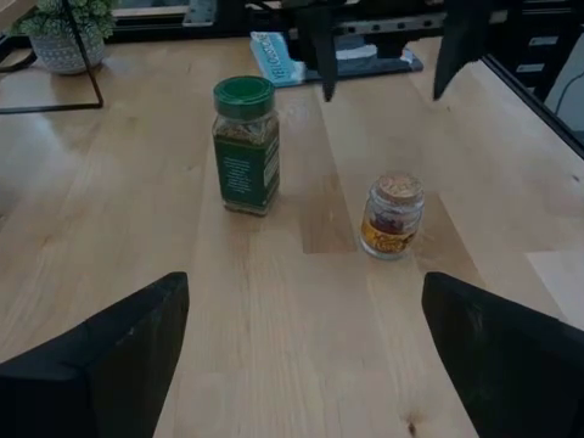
Of the two, the spot at x=459, y=360 and the spot at x=299, y=369, which is closest to the camera?
A: the spot at x=299, y=369
B: the spot at x=459, y=360
Answer: B: the spot at x=459, y=360
Depth of the spot at x=128, y=393 from the viewer?
A: 10 cm
B: 5 cm
C: 7 cm
Answer: C: 7 cm
Is the spot at x=417, y=331 nearer to the point the photo was taken from than the spot at x=361, y=125?
A: No
B: Yes
Answer: B: Yes
Which sits closer to the camera, the spot at x=67, y=239 or the spot at x=26, y=325, in this frame?
A: the spot at x=26, y=325
B: the spot at x=67, y=239
Answer: A: the spot at x=26, y=325
How much is the distance from the spot at x=459, y=360 to the spot at x=128, y=393?
A: 7 cm
B: 4 cm
C: 22 cm
D: 13 cm
Answer: A: 7 cm
